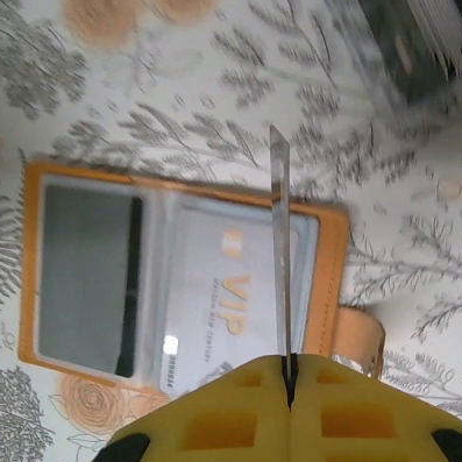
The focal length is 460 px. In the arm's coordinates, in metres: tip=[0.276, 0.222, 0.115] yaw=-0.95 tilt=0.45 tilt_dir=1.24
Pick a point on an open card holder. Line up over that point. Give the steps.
Open card holder: at (333, 276)
Going straight down, the gripper lands at: (352, 271)
Error right in the picture: about -0.007 m
Error up in the picture: about -0.001 m
Picture right, in the arm's axes = (cos(yaw), sin(yaw)) = (cos(-0.95), sin(-0.95)) = (0.582, -0.813)
Picture up, in the arm's axes = (-sin(yaw), cos(yaw)) = (0.813, 0.582)
Move = error right * picture right + error up * picture up = -0.007 * (0.582, -0.813) + (-0.001) * (0.813, 0.582) = (-0.005, 0.005) m
Goal = tip + move = (0.276, 0.222) + (-0.005, 0.005) = (0.271, 0.227) m
Distance to move = sqrt((-0.005)^2 + 0.005^2) = 0.007 m
Lined up already (within 0.02 m)? 0.007 < 0.02, so yes
